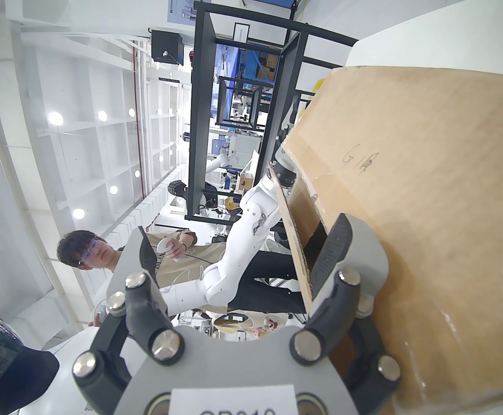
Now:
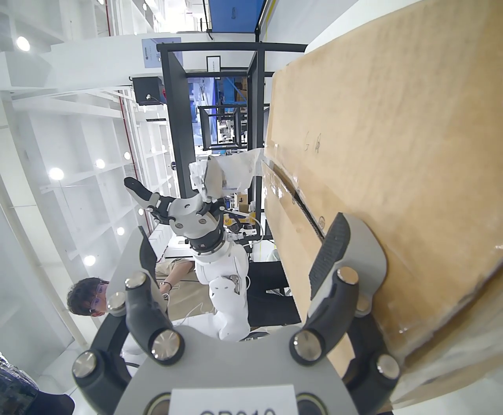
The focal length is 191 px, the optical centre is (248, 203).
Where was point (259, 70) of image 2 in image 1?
[298, 54]
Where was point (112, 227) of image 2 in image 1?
[105, 184]
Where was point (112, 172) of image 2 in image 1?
[113, 127]
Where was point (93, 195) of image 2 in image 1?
[90, 147]
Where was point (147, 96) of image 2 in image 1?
[164, 53]
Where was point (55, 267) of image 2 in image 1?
[43, 214]
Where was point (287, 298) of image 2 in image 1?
[271, 288]
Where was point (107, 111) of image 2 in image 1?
[118, 61]
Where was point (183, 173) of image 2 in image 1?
[196, 147]
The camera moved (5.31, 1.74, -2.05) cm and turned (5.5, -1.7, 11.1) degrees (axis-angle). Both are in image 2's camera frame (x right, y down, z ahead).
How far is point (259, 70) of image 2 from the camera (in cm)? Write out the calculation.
In image 1: (298, 54)
Lens distortion: too large to triangulate
Depth ≈ 67.6 cm
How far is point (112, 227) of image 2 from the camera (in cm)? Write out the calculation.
In image 1: (105, 184)
Lens distortion: small
Corrected for the turn = (105, 184) rotated by (-5.5, 1.7, -11.1) degrees = (114, 229)
Shift in x = 114 − 112 = 2 px, too small to triangulate
Depth ≈ 413.3 cm
